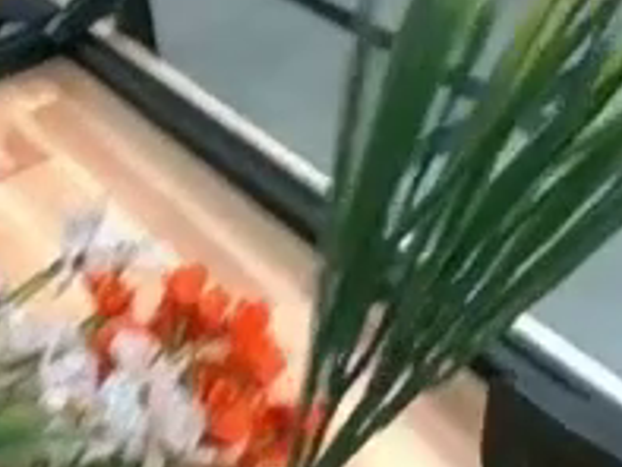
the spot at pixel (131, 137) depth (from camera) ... 589 millimeters
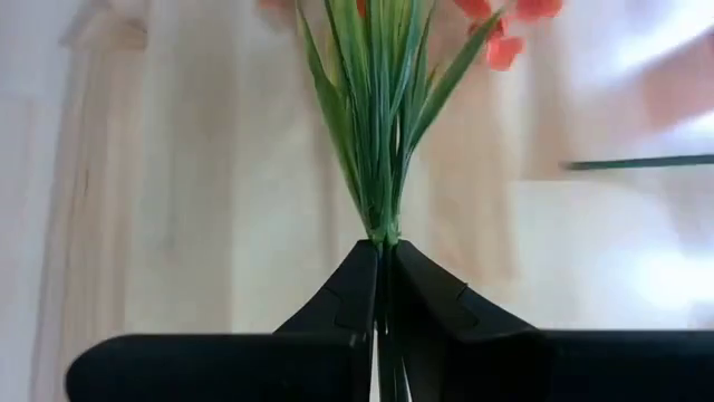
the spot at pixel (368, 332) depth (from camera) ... 60 millimeters
